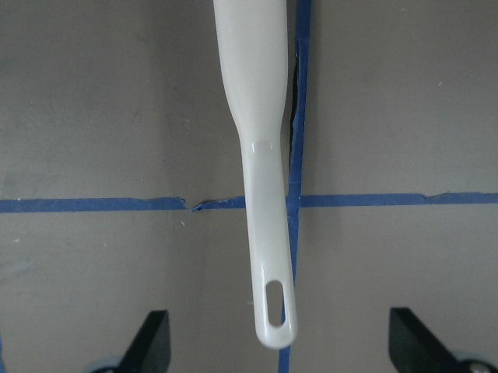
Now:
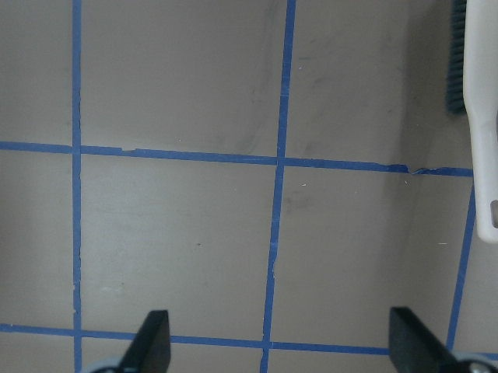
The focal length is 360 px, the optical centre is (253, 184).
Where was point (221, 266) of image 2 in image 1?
out of view
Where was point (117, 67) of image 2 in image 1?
out of view
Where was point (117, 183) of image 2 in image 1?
out of view
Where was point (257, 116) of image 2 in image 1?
out of view
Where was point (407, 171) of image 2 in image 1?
[183, 206]
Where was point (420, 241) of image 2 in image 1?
[220, 303]
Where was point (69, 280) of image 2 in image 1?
out of view
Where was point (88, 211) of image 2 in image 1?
out of view
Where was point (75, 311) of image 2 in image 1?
out of view
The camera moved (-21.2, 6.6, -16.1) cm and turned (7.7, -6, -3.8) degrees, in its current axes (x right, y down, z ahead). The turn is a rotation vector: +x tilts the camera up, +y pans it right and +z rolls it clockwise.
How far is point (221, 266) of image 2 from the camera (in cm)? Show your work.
In image 1: out of view, so can't triangulate
Estimated depth ≈ 45.3 cm
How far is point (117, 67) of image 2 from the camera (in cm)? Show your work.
In image 1: out of view, so can't triangulate
Estimated depth ≈ 41.6 cm
